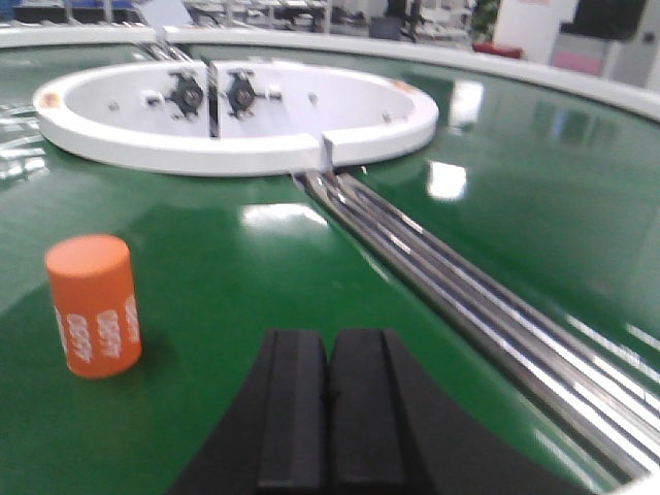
[request] The green conveyor at pixel (257, 257) and the spot at pixel (227, 321): which one is nearer to the camera? Reply in plain English.
[reply] Between the green conveyor at pixel (257, 257) and the spot at pixel (227, 321), the one that comes first in depth is the spot at pixel (227, 321).
[request] is the spot at pixel (151, 461) nearer to camera compared to the spot at pixel (570, 83)
Reply YES or NO.
[reply] YES.
[request] How far does the spot at pixel (138, 400) lie from the point of view of this shot? (Unit: mm) Reply in plain English.
[reply] From the viewpoint of this photo, the spot at pixel (138, 400) is 305 millimetres away.
[request] Camera-to-spot at pixel (223, 411) range? (Unit: mm) Reply in plain English.
[reply] The spot at pixel (223, 411) sits 309 millimetres from the camera.
